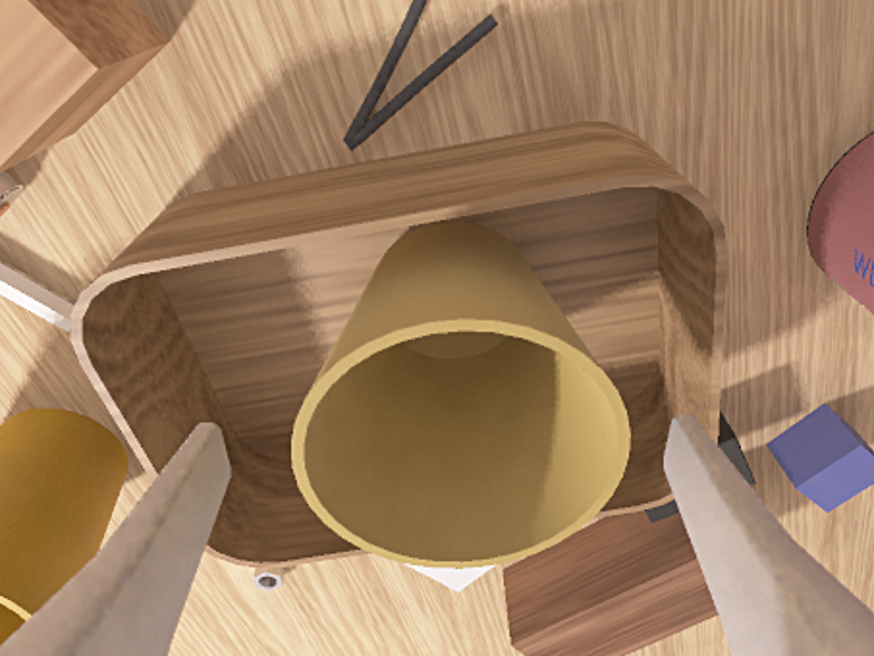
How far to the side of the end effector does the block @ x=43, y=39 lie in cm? 9.0 centimetres to the left
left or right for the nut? left
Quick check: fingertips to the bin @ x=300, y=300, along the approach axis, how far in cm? about 10.1 centimetres
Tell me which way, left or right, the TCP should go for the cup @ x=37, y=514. left
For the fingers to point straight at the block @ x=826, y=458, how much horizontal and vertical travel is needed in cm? 15.4 centimetres to the right; 9.5 centimetres down
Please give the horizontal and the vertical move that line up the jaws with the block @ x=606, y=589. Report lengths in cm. 6.8 centimetres to the right; 15.7 centimetres down
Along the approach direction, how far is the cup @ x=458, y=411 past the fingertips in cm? about 7.3 centimetres
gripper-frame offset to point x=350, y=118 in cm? 3.0 centimetres to the left; 4.0 centimetres up; 10.4 centimetres forward
